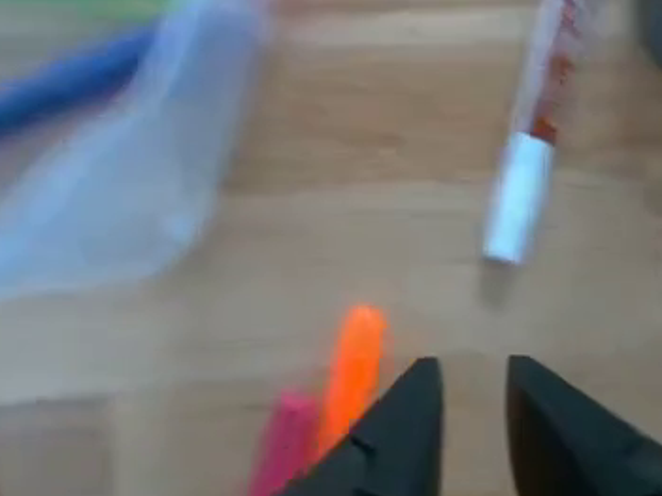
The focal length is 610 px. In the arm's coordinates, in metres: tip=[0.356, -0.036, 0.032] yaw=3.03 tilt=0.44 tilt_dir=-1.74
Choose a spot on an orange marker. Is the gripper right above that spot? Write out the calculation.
Orange marker: at (353, 368)
Spot straight below the gripper: (456, 363)
Offset right in the image: about -0.025 m
Offset up in the image: about -0.001 m
Image right, in the arm's axes = (cos(yaw), sin(yaw)) = (cos(3.03), sin(3.03)) = (-0.994, 0.111)
Image up, in the arm's axes = (-sin(yaw), cos(yaw)) = (-0.111, -0.994)
Move = offset right * image right + offset up * image up = -0.025 * (-0.994, 0.111) + (-0.001) * (-0.111, -0.994) = (0.025, -0.002) m
Target = tip + move = (0.356, -0.036) + (0.025, -0.002) = (0.381, -0.038) m
Distance to move = sqrt(0.025^2 + (-0.002)^2) = 0.025 m
Lined up (within 0.02 m)? 0.025 >= 0.02, so no
